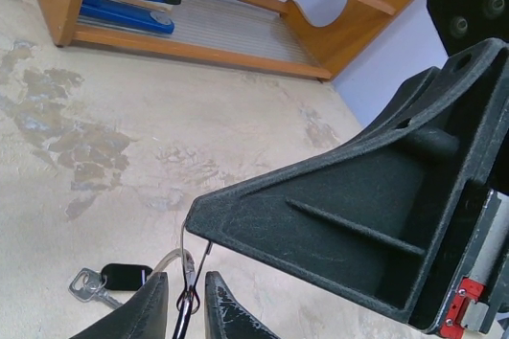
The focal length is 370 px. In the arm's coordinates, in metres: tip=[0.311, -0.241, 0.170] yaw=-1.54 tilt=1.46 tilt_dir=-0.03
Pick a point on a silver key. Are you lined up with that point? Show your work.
Silver key: pixel (92, 290)
Spot straight below the gripper: (186, 280)
Error right in the image ≈ -0.006 m
Error up in the image ≈ 0.055 m (measured in the arm's xy plane; from this camera angle, the point appears below the landing spot)
Image right, in the arm's axes = (cos(yaw), sin(yaw)) = (cos(-1.54), sin(-1.54)) = (0.031, -1.000)
Image up, in the arm's axes = (-sin(yaw), cos(yaw)) = (1.000, 0.031)
Move = error right × image right + error up × image up = -0.006 × (0.031, -1.000) + 0.055 × (1.000, 0.031) = (0.055, 0.008) m
Target = tip + move = (0.311, -0.241) + (0.055, 0.008) = (0.366, -0.233) m
Length of the move = √(0.055² + 0.008²) = 0.056 m
Lined up (within 0.02 m)? 0.056 ≥ 0.02, so no
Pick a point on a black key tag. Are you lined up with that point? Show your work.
Black key tag: pixel (124, 277)
Spot straight below the gripper: (186, 280)
Error right in the image ≈ 0.016 m (measured in the arm's xy plane; from this camera angle, the point appears left of the landing spot)
Error up in the image ≈ 0.071 m
Image right, in the arm's axes = (cos(yaw), sin(yaw)) = (cos(-1.54), sin(-1.54)) = (0.031, -1.000)
Image up, in the arm's axes = (-sin(yaw), cos(yaw)) = (1.000, 0.031)
Move = error right × image right + error up × image up = 0.016 × (0.031, -1.000) + 0.071 × (1.000, 0.031) = (0.071, -0.014) m
Target = tip + move = (0.311, -0.241) + (0.071, -0.014) = (0.382, -0.255) m
Length of the move = √(0.071² + (-0.014)²) = 0.072 m
Lined up (within 0.02 m)? 0.072 ≥ 0.02, so no
